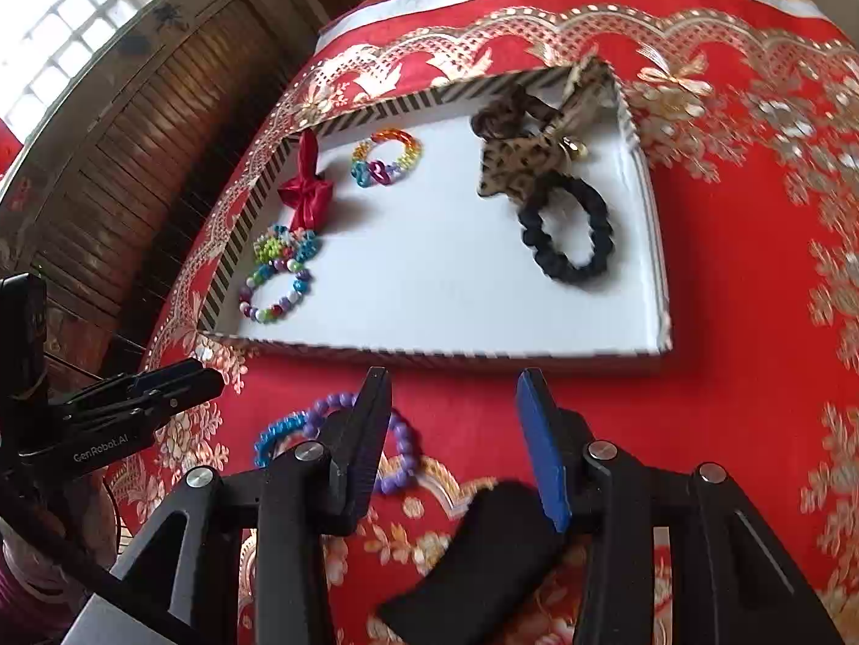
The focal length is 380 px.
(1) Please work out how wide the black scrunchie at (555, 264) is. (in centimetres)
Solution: 5.8 centimetres
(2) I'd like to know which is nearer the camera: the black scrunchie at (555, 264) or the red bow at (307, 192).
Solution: the black scrunchie
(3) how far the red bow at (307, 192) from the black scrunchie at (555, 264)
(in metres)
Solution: 0.226 metres
